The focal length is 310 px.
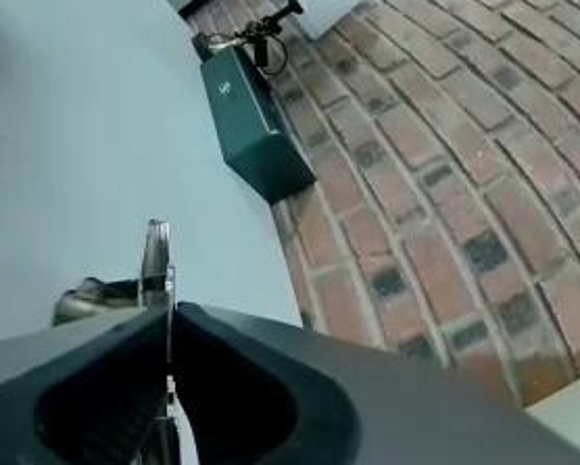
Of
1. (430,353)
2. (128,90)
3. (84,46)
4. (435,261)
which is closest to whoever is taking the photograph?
(84,46)

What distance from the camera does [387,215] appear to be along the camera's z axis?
0.437 meters

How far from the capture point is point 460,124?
43.5 cm

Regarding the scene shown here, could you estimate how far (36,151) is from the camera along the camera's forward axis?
4.59 inches

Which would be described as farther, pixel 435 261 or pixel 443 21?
pixel 443 21

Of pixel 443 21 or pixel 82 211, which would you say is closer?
pixel 82 211

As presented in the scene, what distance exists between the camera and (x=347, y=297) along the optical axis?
421mm

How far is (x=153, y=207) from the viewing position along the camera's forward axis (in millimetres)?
204

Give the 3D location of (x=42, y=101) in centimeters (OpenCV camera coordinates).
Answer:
(-13.5, -6.9, 12.7)

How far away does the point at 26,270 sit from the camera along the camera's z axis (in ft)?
0.322

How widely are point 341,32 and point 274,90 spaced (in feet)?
0.615

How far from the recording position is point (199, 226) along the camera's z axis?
10.22 inches

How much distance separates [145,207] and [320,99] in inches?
17.48

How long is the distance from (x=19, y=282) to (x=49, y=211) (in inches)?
1.53

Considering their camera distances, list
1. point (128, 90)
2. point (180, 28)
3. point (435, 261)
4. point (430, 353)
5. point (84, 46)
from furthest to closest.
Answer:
point (180, 28)
point (435, 261)
point (430, 353)
point (128, 90)
point (84, 46)

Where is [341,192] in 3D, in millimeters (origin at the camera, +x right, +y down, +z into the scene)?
(74, -55, 473)

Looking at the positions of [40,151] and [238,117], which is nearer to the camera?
[40,151]

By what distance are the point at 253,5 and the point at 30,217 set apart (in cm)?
92.3

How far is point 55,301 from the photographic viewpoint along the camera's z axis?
110 mm

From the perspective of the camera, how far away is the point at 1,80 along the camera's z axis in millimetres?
100

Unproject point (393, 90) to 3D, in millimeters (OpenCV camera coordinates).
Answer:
(177, -215, 494)

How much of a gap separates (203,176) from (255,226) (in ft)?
0.372

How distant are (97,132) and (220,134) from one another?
0.247 meters
